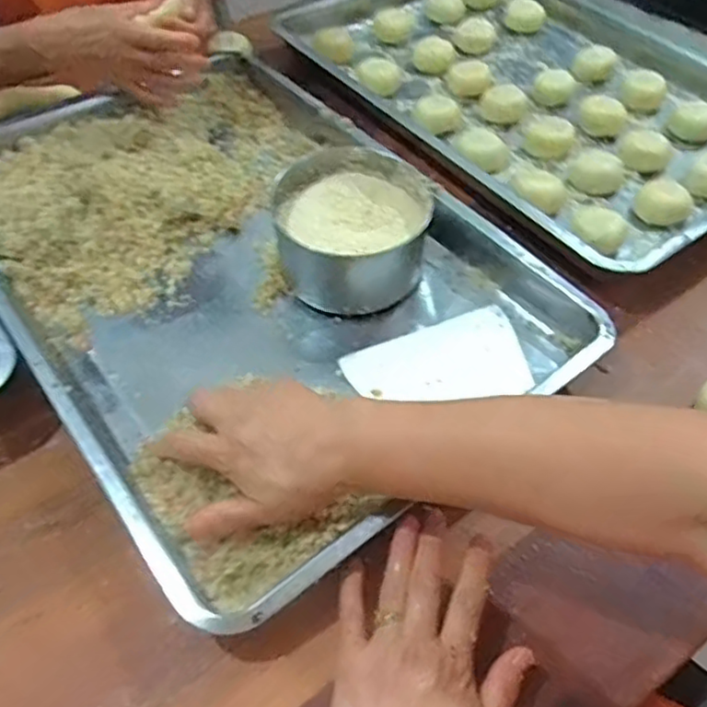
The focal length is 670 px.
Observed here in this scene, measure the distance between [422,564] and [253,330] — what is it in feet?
0.880

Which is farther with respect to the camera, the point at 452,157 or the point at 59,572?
the point at 452,157

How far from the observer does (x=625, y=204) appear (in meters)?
0.702

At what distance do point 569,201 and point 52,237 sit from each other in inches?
20.17

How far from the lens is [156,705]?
0.426 meters

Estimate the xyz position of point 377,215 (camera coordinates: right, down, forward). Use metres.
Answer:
(0.022, -0.125, 0.610)

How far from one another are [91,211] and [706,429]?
566 mm

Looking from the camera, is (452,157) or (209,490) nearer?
(209,490)

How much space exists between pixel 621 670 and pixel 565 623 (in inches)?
1.64

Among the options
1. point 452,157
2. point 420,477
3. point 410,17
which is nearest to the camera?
point 420,477

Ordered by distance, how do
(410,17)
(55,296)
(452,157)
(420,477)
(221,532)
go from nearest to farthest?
(420,477)
(221,532)
(55,296)
(452,157)
(410,17)

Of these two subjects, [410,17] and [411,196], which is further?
[410,17]

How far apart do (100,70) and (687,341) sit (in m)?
0.621

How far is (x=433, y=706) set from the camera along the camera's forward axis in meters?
0.376

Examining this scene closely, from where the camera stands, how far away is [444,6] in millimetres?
926

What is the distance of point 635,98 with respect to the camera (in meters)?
0.810

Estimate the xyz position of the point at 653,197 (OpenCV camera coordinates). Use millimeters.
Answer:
(302, -157, 677)

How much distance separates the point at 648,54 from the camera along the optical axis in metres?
0.864

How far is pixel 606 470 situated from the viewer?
1.132ft

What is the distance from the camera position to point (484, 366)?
562 mm

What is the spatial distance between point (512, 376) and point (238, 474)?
24.4 cm

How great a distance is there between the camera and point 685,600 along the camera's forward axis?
448 millimetres

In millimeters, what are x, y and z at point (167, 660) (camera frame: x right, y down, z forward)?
(-122, 201, 441)
